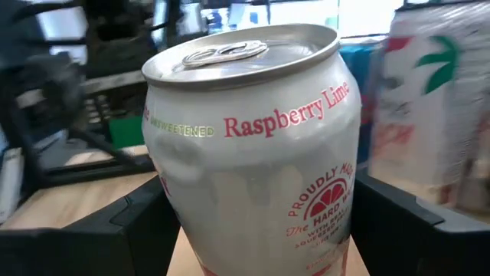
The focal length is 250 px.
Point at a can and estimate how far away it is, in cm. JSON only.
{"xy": [253, 116], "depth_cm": 5.3}
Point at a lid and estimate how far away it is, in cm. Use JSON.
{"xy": [240, 57], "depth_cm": 7.3}
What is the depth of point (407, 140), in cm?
16.2
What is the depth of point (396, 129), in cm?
16.6
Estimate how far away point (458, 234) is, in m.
0.054
